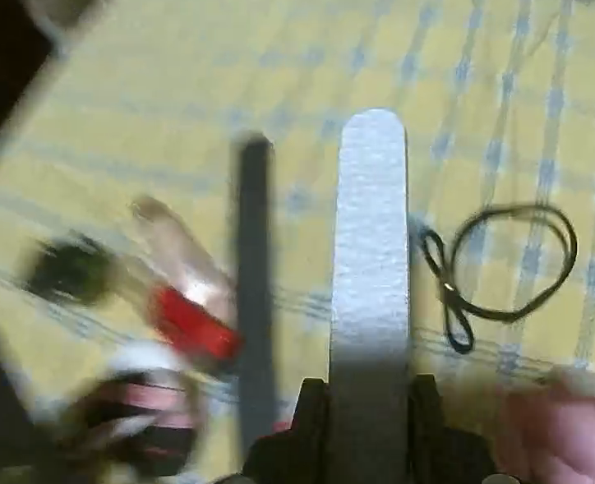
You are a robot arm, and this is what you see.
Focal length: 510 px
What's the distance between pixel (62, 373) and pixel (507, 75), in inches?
About 10.8in.

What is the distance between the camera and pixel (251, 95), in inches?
Close to 11.0in.

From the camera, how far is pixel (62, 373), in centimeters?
Somewhere near 22.7cm.

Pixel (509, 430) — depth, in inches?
I'd estimate 6.0in.

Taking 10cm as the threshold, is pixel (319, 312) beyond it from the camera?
Yes.

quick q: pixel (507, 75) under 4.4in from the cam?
No.

